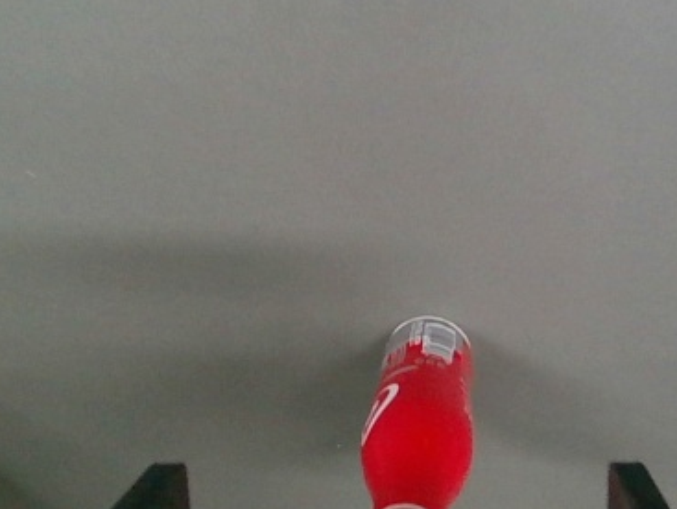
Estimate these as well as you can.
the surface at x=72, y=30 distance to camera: 40.1 cm
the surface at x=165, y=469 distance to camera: 13.7 cm
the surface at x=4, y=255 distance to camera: 44.5 cm
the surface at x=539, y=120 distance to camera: 37.8 cm
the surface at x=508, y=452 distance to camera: 43.6 cm
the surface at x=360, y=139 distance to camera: 39.5 cm
